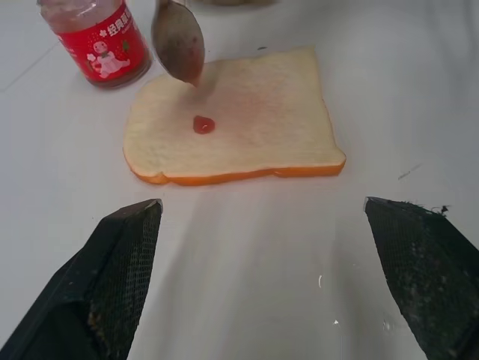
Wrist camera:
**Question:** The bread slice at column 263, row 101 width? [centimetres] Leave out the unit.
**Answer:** 13.2

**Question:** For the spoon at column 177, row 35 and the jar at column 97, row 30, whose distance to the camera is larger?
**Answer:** jar

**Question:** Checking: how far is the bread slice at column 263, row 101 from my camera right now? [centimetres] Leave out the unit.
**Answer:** 19.2

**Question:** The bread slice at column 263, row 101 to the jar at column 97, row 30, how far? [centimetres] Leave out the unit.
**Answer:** 13.0

